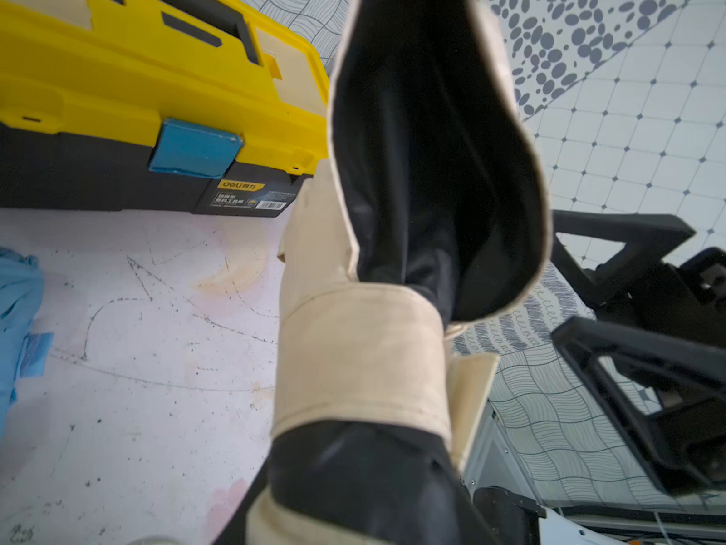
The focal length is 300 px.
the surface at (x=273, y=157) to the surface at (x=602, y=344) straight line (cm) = 29.6
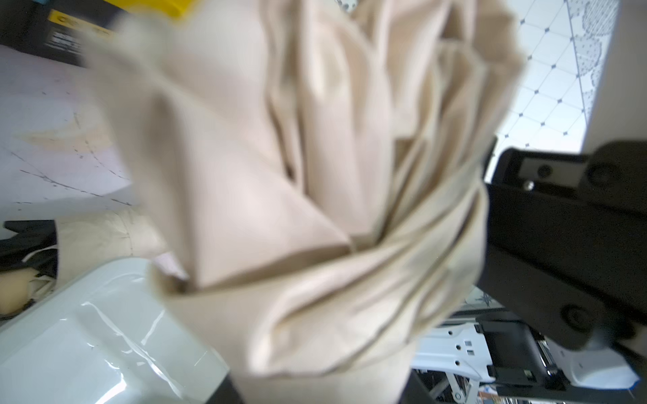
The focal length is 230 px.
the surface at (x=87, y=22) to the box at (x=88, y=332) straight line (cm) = 29.2
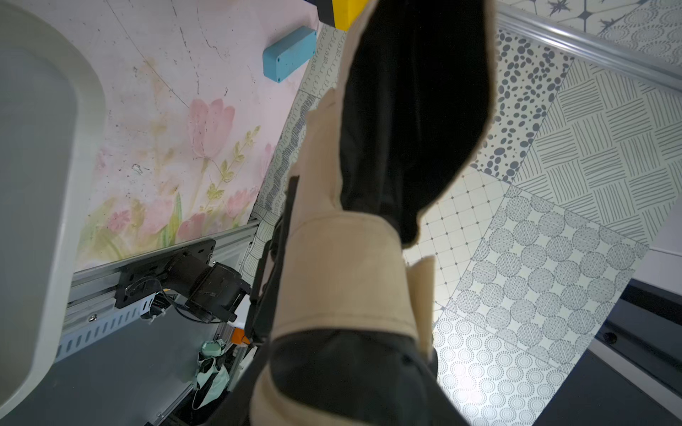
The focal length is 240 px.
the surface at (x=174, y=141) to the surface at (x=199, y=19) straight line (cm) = 15.6
